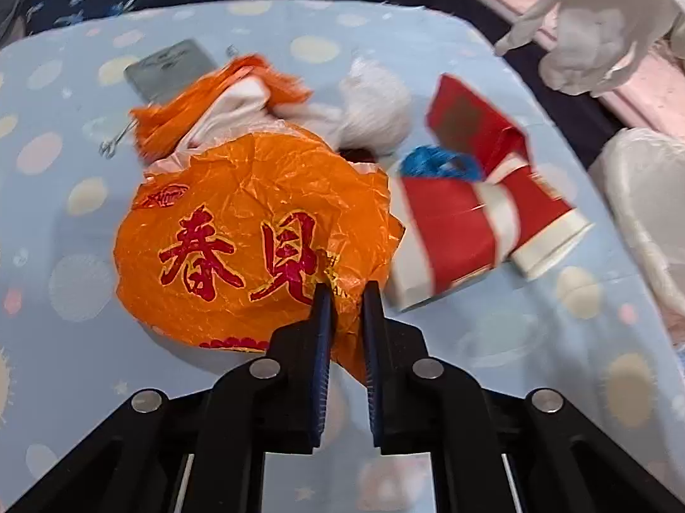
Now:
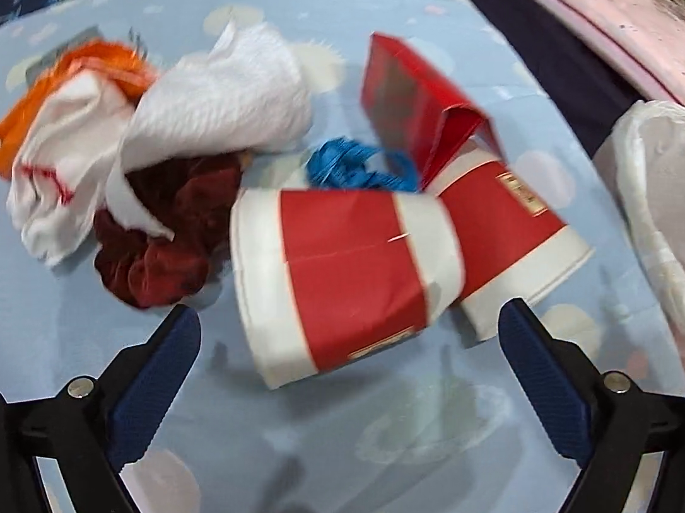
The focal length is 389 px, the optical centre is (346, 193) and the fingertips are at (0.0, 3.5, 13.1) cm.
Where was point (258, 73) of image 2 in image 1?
[387, 96]
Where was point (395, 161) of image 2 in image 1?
[463, 162]
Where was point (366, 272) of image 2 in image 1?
[463, 229]
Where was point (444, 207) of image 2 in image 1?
[507, 190]
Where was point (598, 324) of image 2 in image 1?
[598, 281]
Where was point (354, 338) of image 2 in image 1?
[457, 270]
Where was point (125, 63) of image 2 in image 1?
[277, 75]
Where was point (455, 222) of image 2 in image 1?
[514, 199]
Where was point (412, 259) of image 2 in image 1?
[488, 222]
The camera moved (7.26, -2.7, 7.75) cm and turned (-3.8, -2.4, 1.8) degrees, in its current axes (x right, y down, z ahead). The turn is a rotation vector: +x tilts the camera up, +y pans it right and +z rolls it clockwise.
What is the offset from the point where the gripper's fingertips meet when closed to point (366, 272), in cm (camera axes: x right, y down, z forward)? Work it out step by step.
Match in image 1: (463, 229)
Lens distortion: small
Corrected for the turn = (463, 229) rotated by (3.8, 2.4, -1.8) degrees = (481, 199)
Parallax in x = 481 − 366 = 115 px
Pixels from centre = 481 − 346 = 135 px
Depth = (focal length × move right − pixels from centre × move ahead) ÷ parallax = (389 × 7.26 − 135 × 7.75) ÷ 115 = (2824.14 − 1046.25) ÷ 115 = 1777.89 ÷ 115 = 15.5 cm
Right of the camera = (x − centre x) × depth ÷ focal length = (366 − 346) × 15.5 ÷ 389 = 0.8 cm
Down from the camera = (y − centre y) × depth ÷ focal length = (272 − 193) × 15.5 ÷ 389 = 3.1 cm
Offset = (right, down, depth) − fingertips = (0.8, 3.1, 15.5) − (0.0, 3.5, 13.1) = (0.8, -0.4, 2.4) cm
If I closed now, would that point be between the fingertips? no
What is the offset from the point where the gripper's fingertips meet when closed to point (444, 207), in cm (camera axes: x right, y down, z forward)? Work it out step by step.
Match in image 1: (507, 190)
Lens distortion: too large to triangulate
Estimated depth ≈ 17.4 cm
Right of the camera = (x − centre x) × depth ÷ focal length = (444 − 346) × 17.4 ÷ 389 = 4.4 cm
Down from the camera = (y − centre y) × depth ÷ focal length = (207 − 193) × 17.4 ÷ 389 = 0.6 cm
Offset = (right, down, depth) − fingertips = (4.4, 0.6, 17.4) − (0.0, 3.5, 13.1) = (4.4, -2.9, 4.3) cm
If I closed now, would that point be between the fingertips? no
